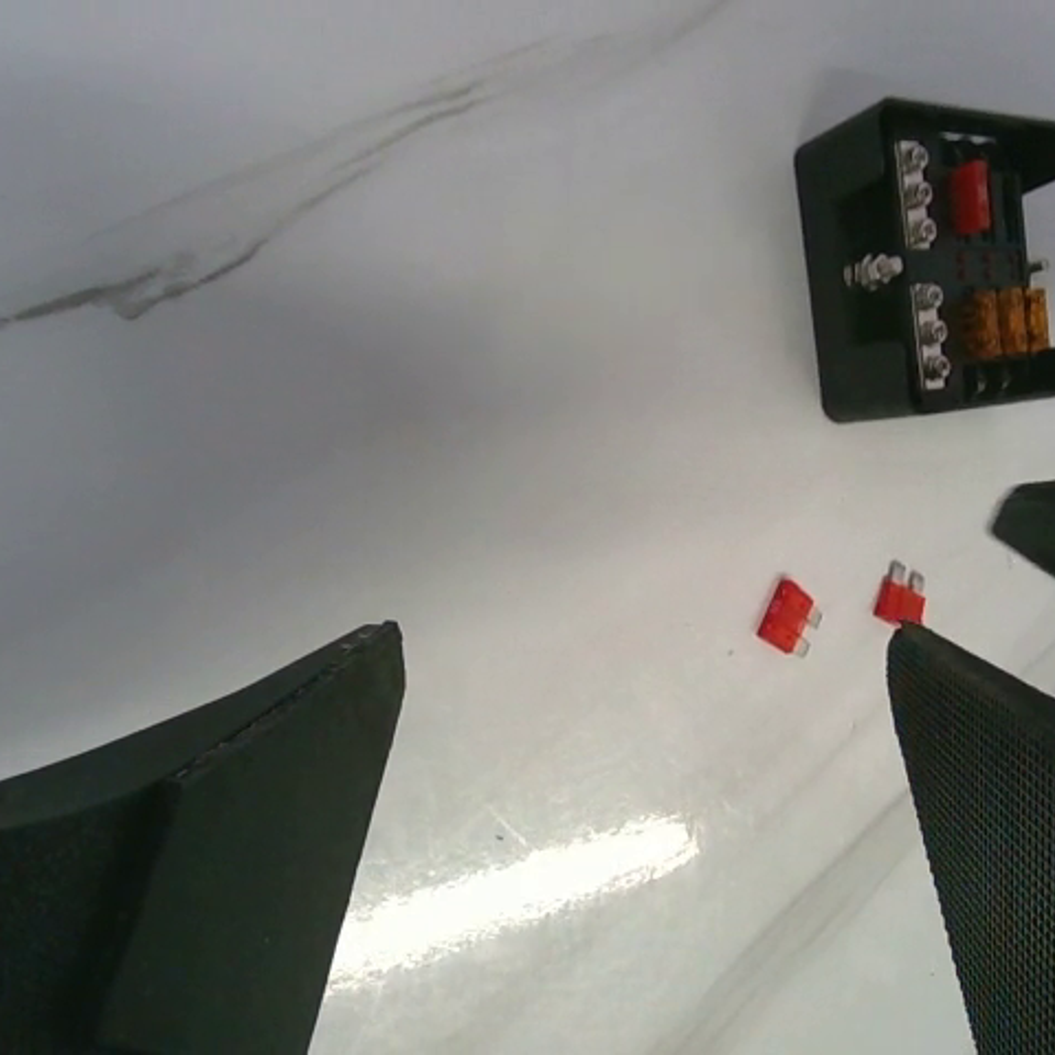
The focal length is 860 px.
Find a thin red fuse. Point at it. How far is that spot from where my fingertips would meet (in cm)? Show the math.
Where the fingertips would meet: pixel (607, 635), depth ≈ 15.0 cm
Thin red fuse: pixel (792, 609), depth ≈ 25.1 cm
Ahead = object depth - fingertip depth = 25.1 - 15.0 = 10.1 cm
Right of the fingertips ≈ 4.9 cm
Down from the fingertips ≈ 0.5 cm
Straight-line distance = √(ahead² + right² + down²) = √(10.1² + 4.9² + 0.5²) = 11.2 cm
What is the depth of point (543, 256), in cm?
21.1
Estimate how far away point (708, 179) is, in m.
0.24
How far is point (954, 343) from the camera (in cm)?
25.3
